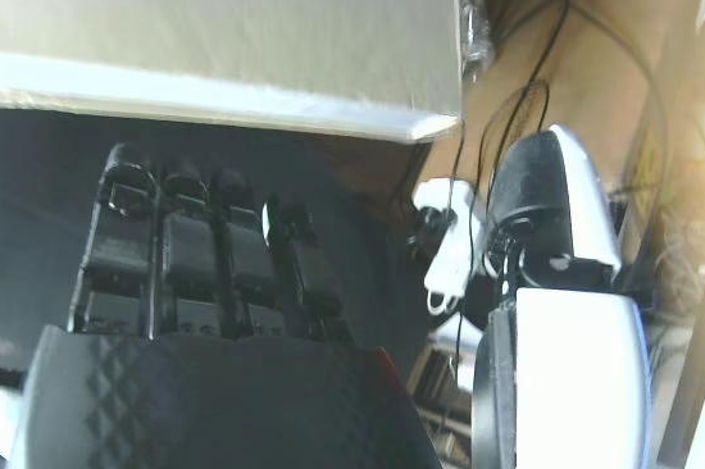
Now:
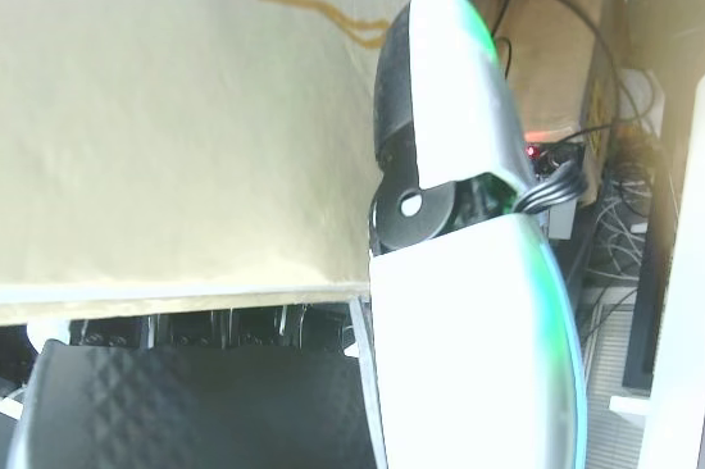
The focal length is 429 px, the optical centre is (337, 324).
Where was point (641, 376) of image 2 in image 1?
[679, 452]
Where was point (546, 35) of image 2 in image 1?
[596, 75]
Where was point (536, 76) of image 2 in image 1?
[580, 121]
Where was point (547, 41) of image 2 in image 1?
[597, 83]
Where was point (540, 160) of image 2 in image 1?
hidden
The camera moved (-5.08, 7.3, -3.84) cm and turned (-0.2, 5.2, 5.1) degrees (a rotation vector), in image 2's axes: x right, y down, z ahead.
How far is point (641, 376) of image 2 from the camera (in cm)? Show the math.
Match in image 1: (679, 452)
Lens distortion: too large to triangulate
Depth ≈ 84.5 cm
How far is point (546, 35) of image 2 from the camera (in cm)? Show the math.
Match in image 1: (596, 75)
Lens distortion: too large to triangulate
Depth ≈ 65.3 cm
